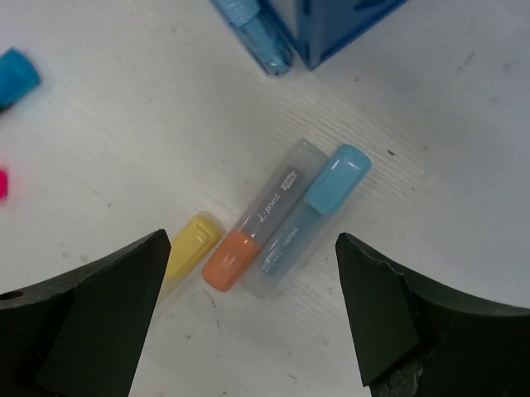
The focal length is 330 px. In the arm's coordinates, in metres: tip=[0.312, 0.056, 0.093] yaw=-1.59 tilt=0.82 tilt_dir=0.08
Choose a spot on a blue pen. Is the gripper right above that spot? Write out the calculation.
Blue pen: pixel (349, 165)
Where the gripper would land: (265, 221)
Offset right in the image ≈ 0.053 m
Offset up in the image ≈ 0.037 m
Image right, in the arm's axes = (cos(yaw), sin(yaw)) = (cos(-1.59), sin(-1.59)) = (-0.019, -1.000)
Image up, in the arm's axes = (-sin(yaw), cos(yaw)) = (1.000, -0.019)
Move = offset right × image right + offset up × image up = 0.053 × (-0.019, -1.000) + 0.037 × (1.000, -0.019) = (0.036, -0.054) m
Target = tip + move = (0.312, 0.056) + (0.036, -0.054) = (0.348, 0.002) m
Distance to move = √(0.036² + (-0.054)²) = 0.065 m
Lined up (within 0.02 m)? 0.065 ≥ 0.02, so no
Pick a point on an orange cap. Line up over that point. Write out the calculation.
Orange cap: pixel (236, 252)
Where the gripper would land: (265, 221)
Offset right in the image ≈ -0.019 m
Offset up in the image ≈ -0.021 m
Image right, in the arm's axes = (cos(yaw), sin(yaw)) = (cos(-1.59), sin(-1.59)) = (-0.019, -1.000)
Image up, in the arm's axes = (-sin(yaw), cos(yaw)) = (1.000, -0.019)
Move = offset right × image right + offset up × image up = -0.019 × (-0.019, -1.000) + (-0.021) × (1.000, -0.019) = (-0.021, 0.019) m
Target = tip + move = (0.312, 0.056) + (-0.021, 0.019) = (0.291, 0.075) m
Distance to move = √((-0.021)² + 0.019²) = 0.028 m
Lined up before moving (within 0.02 m)? 0.028 ≥ 0.02, so no
